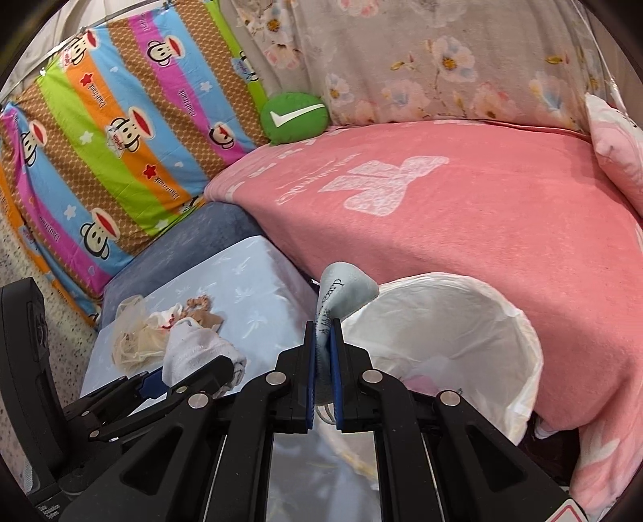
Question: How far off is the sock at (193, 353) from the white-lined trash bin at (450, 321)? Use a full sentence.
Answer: The white-lined trash bin at (450, 321) and the sock at (193, 353) sit about 0.321 m from each other.

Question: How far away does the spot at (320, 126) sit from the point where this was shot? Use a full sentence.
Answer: The distance between the lens and the spot at (320, 126) is 1.099 m.

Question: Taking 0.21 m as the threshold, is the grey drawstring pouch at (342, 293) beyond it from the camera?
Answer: no

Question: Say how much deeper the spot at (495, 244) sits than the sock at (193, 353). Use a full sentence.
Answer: Relative to the camera, the spot at (495, 244) is deeper than the sock at (193, 353) by 0.122 m.

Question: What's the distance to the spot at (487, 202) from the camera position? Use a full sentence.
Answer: In this image, the depth of the spot at (487, 202) is roughly 0.325 m.

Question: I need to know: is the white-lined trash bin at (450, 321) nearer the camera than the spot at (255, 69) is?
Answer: yes

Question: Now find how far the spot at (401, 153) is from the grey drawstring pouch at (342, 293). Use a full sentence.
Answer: As the crow flies, the grey drawstring pouch at (342, 293) to the spot at (401, 153) is 0.571 m.

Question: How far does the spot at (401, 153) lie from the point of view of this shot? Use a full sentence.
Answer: The z-distance from the camera to the spot at (401, 153) is 0.569 m.

